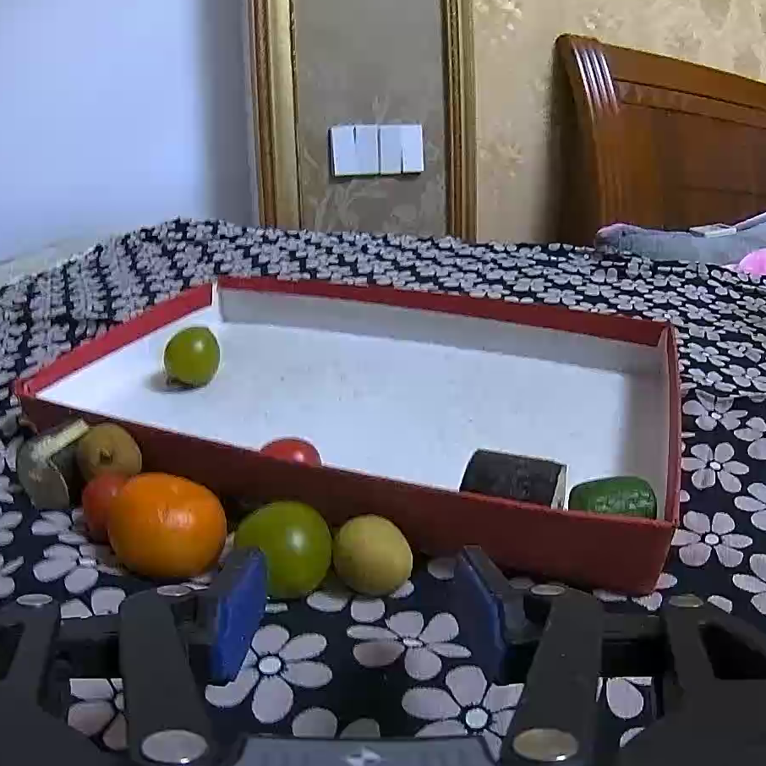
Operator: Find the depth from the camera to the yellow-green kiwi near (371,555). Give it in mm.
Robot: I'd estimate 207 millimeters.
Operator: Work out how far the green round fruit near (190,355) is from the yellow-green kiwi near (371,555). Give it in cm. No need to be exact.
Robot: roughly 20 centimeters
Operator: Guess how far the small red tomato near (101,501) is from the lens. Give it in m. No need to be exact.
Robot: Close to 0.23 meters.
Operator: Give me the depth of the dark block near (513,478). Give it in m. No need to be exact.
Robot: About 0.21 meters from the camera.
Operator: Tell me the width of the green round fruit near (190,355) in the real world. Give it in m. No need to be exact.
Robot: I'd estimate 0.03 meters.
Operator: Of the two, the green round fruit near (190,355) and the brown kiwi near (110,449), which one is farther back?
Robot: The green round fruit is further.
